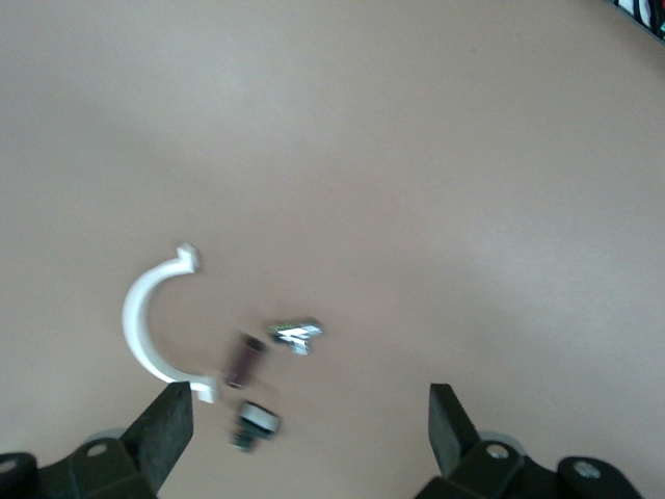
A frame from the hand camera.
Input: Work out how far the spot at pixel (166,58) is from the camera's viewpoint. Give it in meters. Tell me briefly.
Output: The distance between the lens and the spot at pixel (166,58) is 0.461 meters.
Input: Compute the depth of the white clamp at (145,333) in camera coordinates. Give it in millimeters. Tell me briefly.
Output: The estimated depth of the white clamp at (145,333) from the camera is 520 millimeters.
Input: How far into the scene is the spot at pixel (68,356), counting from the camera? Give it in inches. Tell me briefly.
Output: The spot at pixel (68,356) sits 20.8 inches from the camera.
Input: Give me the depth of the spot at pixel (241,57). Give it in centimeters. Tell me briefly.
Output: The spot at pixel (241,57) appears at a camera distance of 45.8 centimeters.
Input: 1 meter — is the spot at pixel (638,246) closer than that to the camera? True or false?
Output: True.
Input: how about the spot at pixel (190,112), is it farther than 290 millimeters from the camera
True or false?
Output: True.
